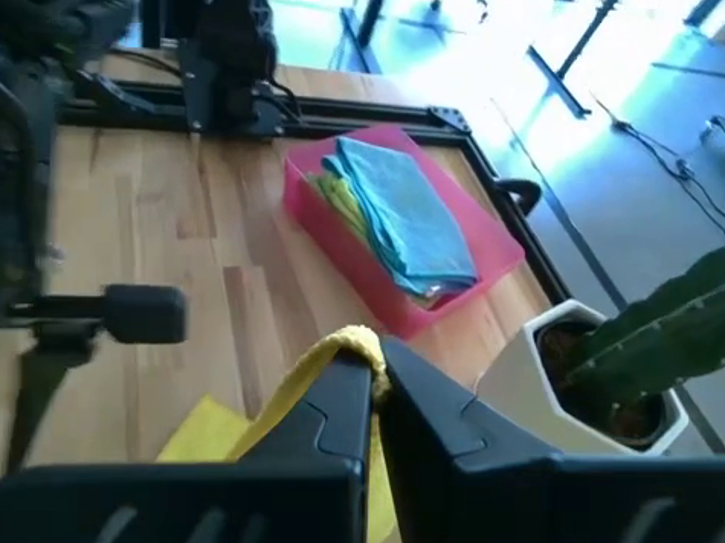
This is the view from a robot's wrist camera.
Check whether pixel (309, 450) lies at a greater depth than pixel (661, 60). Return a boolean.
false
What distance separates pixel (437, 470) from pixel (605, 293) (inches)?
93.6
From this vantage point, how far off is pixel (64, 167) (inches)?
20.8
